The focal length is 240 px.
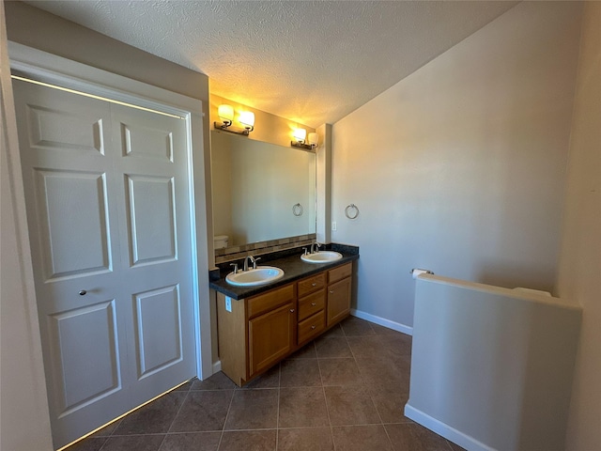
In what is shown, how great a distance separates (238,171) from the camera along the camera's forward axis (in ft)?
7.89

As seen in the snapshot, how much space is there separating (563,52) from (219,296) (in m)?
3.13

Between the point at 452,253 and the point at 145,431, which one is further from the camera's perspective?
the point at 452,253

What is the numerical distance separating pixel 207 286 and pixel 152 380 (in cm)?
73

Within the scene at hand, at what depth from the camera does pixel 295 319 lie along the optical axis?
7.27 feet

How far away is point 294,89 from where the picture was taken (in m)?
2.24

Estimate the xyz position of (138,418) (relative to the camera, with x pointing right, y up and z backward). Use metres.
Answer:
(-1.08, -1.29, -1.63)

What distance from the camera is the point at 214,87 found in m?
2.00

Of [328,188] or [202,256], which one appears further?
[328,188]

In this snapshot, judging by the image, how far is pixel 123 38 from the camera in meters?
1.45

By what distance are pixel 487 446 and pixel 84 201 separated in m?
2.70

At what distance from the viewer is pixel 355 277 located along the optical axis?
308cm

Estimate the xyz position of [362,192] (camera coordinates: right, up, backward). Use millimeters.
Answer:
(735, 393, -2871)

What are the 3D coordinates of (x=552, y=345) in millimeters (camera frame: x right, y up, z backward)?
(1240, -589, -1199)

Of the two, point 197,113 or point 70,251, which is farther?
point 197,113

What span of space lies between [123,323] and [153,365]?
0.42 m

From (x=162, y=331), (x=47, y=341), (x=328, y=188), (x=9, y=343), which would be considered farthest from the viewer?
(x=328, y=188)

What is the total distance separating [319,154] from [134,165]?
2071 mm

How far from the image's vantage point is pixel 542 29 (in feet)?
5.86

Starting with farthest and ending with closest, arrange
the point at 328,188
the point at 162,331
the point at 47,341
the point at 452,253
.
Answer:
the point at 328,188, the point at 452,253, the point at 162,331, the point at 47,341

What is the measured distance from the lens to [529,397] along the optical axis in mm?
1258

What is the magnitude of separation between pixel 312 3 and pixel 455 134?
162cm

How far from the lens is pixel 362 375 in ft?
6.78
